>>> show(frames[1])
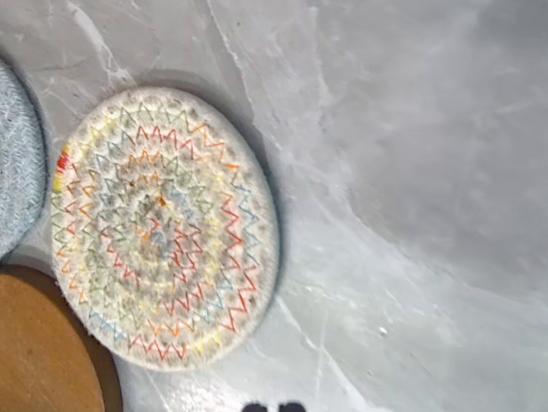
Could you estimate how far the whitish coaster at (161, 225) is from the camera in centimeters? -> 20.8 centimetres
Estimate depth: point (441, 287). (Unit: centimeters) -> 17.3 centimetres
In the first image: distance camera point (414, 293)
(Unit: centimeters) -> 17.7 centimetres
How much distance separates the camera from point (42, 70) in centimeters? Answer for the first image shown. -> 21.8 centimetres
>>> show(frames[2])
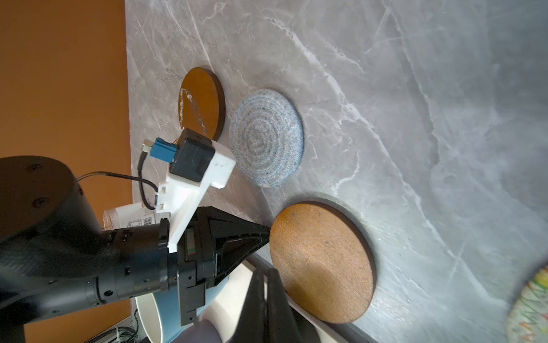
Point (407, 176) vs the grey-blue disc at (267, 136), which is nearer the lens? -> point (407, 176)
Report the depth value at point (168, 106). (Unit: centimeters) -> 36.4 centimetres
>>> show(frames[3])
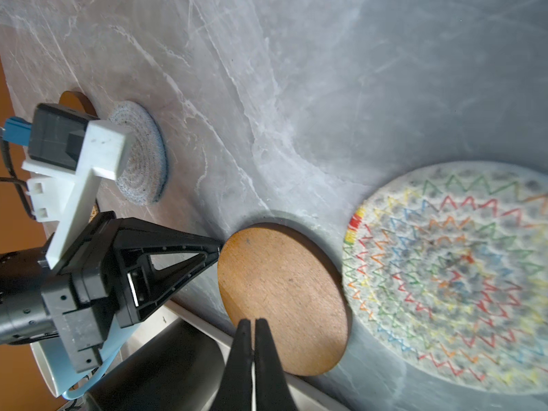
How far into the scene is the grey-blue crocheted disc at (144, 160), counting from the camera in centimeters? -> 23.2 centimetres
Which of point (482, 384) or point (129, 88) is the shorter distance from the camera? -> point (482, 384)
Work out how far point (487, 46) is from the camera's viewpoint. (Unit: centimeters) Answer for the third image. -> 10.1 centimetres
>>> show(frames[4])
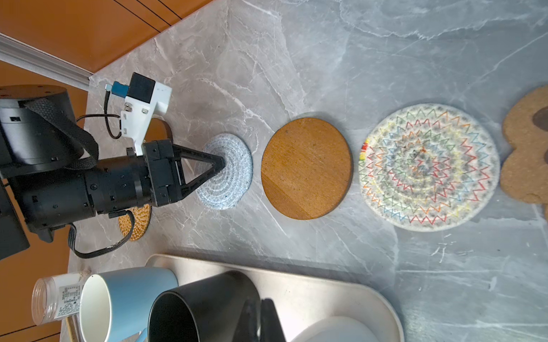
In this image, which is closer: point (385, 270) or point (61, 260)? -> point (385, 270)
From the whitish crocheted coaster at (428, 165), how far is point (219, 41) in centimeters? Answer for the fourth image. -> 34.1 centimetres
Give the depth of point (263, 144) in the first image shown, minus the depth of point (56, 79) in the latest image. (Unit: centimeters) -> -44.0 centimetres
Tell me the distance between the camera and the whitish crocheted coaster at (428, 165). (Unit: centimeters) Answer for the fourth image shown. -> 21.6 centimetres
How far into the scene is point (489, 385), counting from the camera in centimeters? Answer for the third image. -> 12.5 centimetres
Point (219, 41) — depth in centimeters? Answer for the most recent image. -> 38.7 centimetres
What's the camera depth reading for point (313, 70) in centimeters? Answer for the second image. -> 18.4 centimetres
